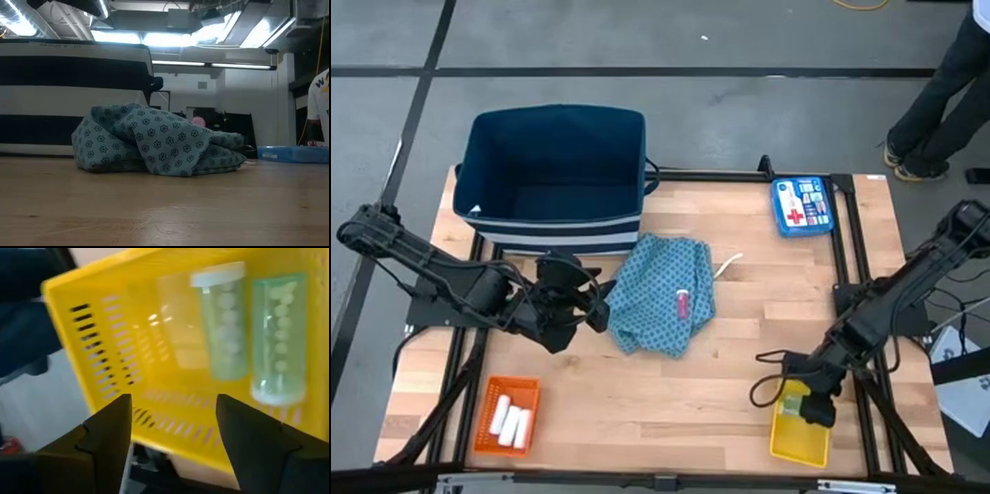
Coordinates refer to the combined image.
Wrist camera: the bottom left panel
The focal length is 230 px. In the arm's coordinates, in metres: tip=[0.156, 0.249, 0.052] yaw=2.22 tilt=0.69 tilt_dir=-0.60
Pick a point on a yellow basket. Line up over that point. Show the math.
Yellow basket: at (106, 323)
Where the gripper would land: (222, 362)
Error right in the picture ≈ -0.089 m
Error up in the picture ≈ 0.006 m
Picture right, in the arm's axes = (cos(yaw), sin(yaw)) = (cos(2.22), sin(2.22)) = (-0.605, 0.797)
Picture up, in the arm's axes = (-sin(yaw), cos(yaw)) = (-0.797, -0.605)
Move = error right * picture right + error up * picture up = -0.089 * (-0.605, 0.797) + 0.006 * (-0.797, -0.605) = (0.049, -0.075) m
Goal = tip + move = (0.156, 0.249) + (0.049, -0.075) = (0.205, 0.174) m
Length of the move = sqrt(0.049^2 + (-0.075)^2) = 0.090 m
Already lined up (within 0.02 m)? 0.090 >= 0.02, so no
